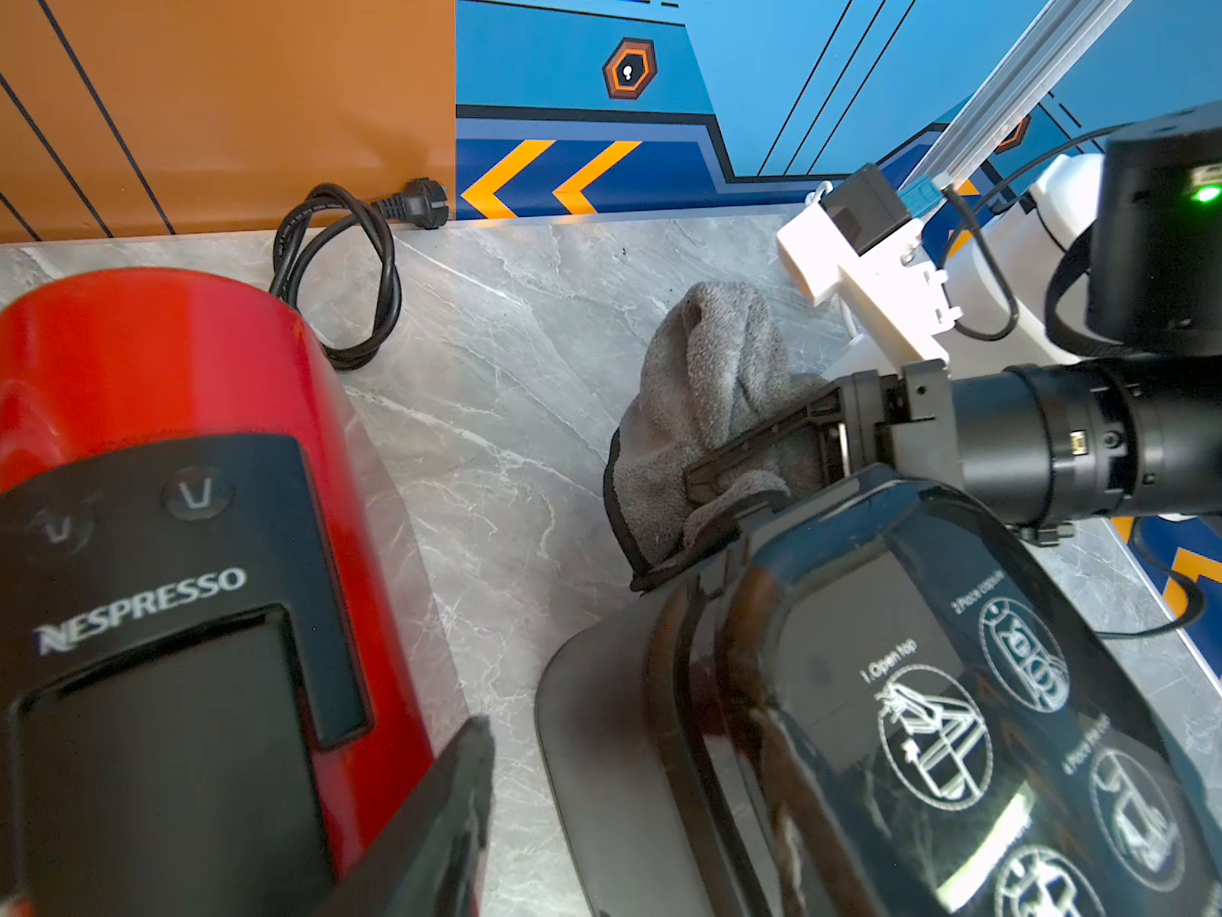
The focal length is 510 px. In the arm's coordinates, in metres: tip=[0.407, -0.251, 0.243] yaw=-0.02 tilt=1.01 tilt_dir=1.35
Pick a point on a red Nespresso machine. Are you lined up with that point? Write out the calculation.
Red Nespresso machine: at (153, 444)
Where the gripper would land if lowered straight down: (507, 752)
Gap right in the image ≈ -0.104 m
Gap up in the image ≈ 0.055 m
Image right, in the arm's axes = (cos(yaw), sin(yaw)) = (cos(-0.02), sin(-0.02)) = (1.000, -0.020)
Image up, in the arm's axes = (-sin(yaw), cos(yaw)) = (0.020, 1.000)
Move = gap right × image right + gap up × image up = -0.104 × (1.000, -0.020) + 0.055 × (0.020, 1.000) = (-0.103, 0.057) m
Target = tip + move = (0.407, -0.251) + (-0.103, 0.057) = (0.304, -0.194) m
Distance to move = √((-0.103)² + 0.057²) = 0.118 m
Lined up (within 0.02 m)? 0.118 ≥ 0.02, so no
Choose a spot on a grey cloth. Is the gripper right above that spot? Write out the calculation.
Grey cloth: at (709, 398)
Where the gripper would land if lowered straight down: (507, 752)
Gap right in the image ≈ 0.055 m
Gap up in the image ≈ 0.124 m
Image right, in the arm's axes = (cos(yaw), sin(yaw)) = (cos(-0.02), sin(-0.02)) = (1.000, -0.020)
Image up, in the arm's axes = (-sin(yaw), cos(yaw)) = (0.020, 1.000)
Move = gap right × image right + gap up × image up = 0.055 × (1.000, -0.020) + 0.124 × (0.020, 1.000) = (0.057, 0.123) m
Target = tip + move = (0.407, -0.251) + (0.057, 0.123) = (0.464, -0.128) m
Distance to move = √(0.057² + 0.123²) = 0.136 m
Lined up (within 0.02 m)? 0.136 ≥ 0.02, so no
